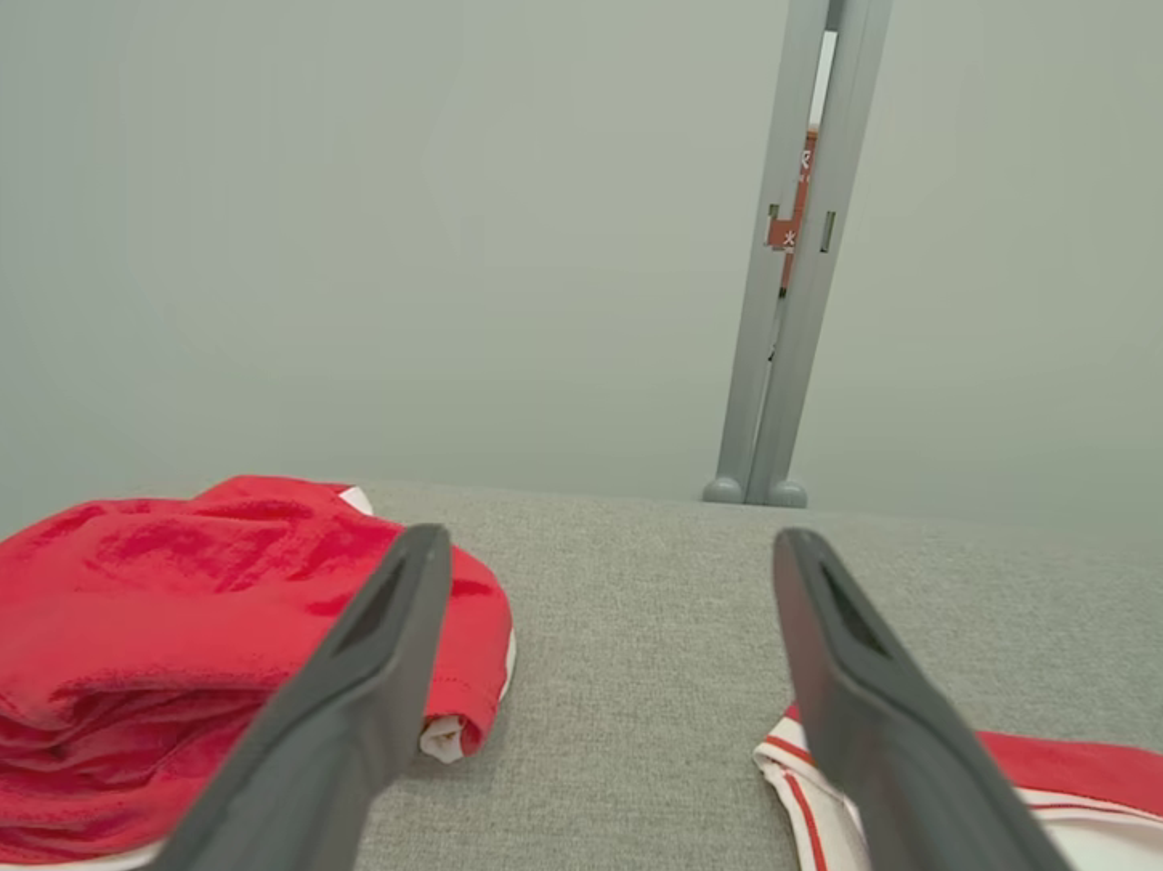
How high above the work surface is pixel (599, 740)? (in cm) It's 0.0 cm up.
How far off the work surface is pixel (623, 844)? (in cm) Its height is 0.0 cm.
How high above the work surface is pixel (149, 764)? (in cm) Its height is 1.9 cm.
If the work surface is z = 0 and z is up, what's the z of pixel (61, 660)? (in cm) It's 6.1 cm up.
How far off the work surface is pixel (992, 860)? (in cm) It's 15.6 cm up.
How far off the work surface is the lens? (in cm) It's 20.9 cm up.
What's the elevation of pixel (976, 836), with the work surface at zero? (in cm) It's 15.6 cm up.
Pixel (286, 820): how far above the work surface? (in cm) Its height is 15.2 cm.
